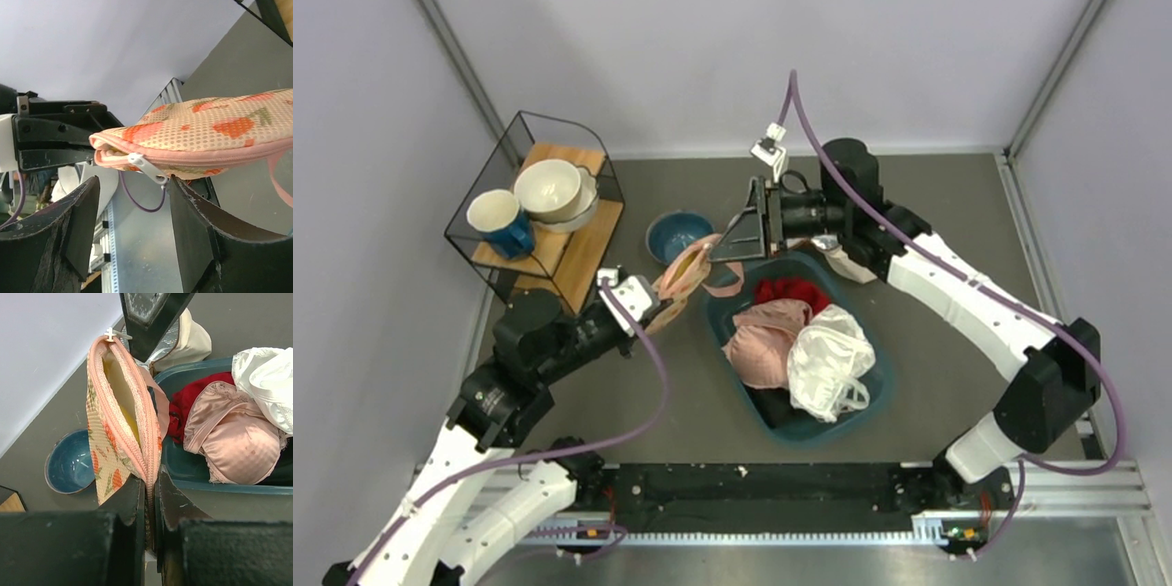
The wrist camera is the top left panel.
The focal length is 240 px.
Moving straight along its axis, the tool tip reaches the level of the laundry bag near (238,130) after 1.1 cm.
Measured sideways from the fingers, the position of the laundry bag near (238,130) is 5.7 cm right.
